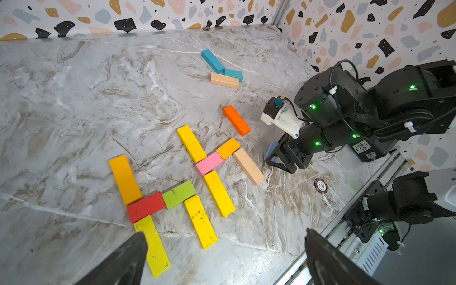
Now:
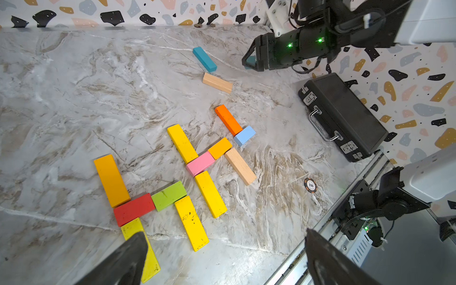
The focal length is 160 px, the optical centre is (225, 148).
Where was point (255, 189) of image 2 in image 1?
[264, 189]
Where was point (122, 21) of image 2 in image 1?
[134, 27]
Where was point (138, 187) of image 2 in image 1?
[149, 186]
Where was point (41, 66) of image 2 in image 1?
[62, 73]
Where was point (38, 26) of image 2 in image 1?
[59, 36]
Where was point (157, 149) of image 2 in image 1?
[167, 149]
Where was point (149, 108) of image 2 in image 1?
[159, 110]
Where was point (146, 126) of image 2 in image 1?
[157, 127]
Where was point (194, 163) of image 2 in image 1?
[203, 163]
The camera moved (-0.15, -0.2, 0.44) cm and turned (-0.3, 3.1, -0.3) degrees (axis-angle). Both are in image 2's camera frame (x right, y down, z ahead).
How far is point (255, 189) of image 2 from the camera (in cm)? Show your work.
Same point in image 1: (264, 189)
Lens distortion: small
With the camera's turn undone = (264, 189) rotated by (0.3, -3.1, 0.3) degrees = (255, 188)
Disparity in y = 188 - 189 = -1 px, too small to triangulate
Depth ~ 38.5 cm
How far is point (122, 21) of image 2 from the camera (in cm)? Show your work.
Same point in image 1: (134, 27)
Lens distortion: small, but non-square pixels can throw off triangulation
Depth ~ 46.9 cm
